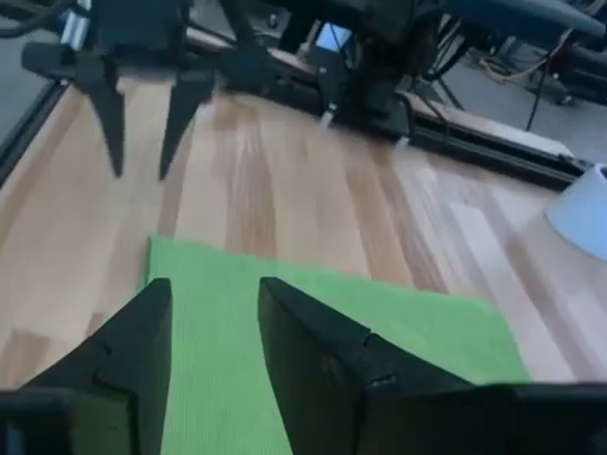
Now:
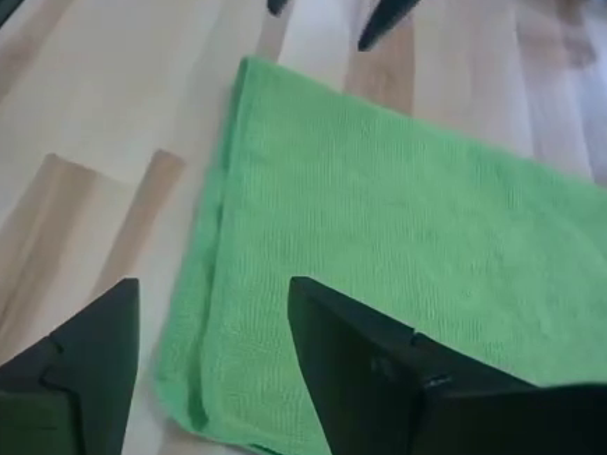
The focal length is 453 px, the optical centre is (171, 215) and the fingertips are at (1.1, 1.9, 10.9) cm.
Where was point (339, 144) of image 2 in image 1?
[224, 285]
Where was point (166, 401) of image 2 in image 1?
out of view
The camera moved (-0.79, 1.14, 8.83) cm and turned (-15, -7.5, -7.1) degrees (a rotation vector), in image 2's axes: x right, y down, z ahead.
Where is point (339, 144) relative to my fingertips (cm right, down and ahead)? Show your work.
Match in image 1: (224, 285)
Lens distortion: small
Corrected for the turn = (224, 285) rotated by (15, 7.5, 7.1) degrees = (283, 176)
Disparity in x = 283 - 339 = -56 px
Pixels from centre = 283 - 171 = 112 px
Depth = (focal length * move right - pixels from centre * move ahead) / disparity = (453 * (-0.79) - 112 * 8.83) / (-56) = (-357.87 - 988.96) / (-56) = -1346.83 / (-56) = 24.1 cm
Right of the camera = (x - centre x) * depth / focal length = (339 - 171) * 24.1 / 453 = 8.9 cm
Down from the camera = (y - centre y) * depth / focal length = (144 - 215) * 24.1 / 453 = -3.8 cm
Offset = (right, down, depth) - fingertips = (8.9, -3.8, 24.1) - (1.1, 1.9, 10.9) = (7.8, -5.7, 13.2) cm
Is that point where the fingertips would close? no
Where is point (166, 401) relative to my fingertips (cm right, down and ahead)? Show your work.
Match in image 1: out of view, so can't triangulate
Depth ~ 16.0 cm
Right of the camera = (x - centre x) * depth / focal length = (166 - 171) * 16.0 / 453 = -0.2 cm
Down from the camera = (y - centre y) * depth / focal length = (401 - 215) * 16.0 / 453 = 6.6 cm
Offset = (right, down, depth) - fingertips = (-0.2, 6.6, 16.0) - (1.1, 1.9, 10.9) = (-1.3, 4.7, 5.1) cm
Is that point where the fingertips would close? no
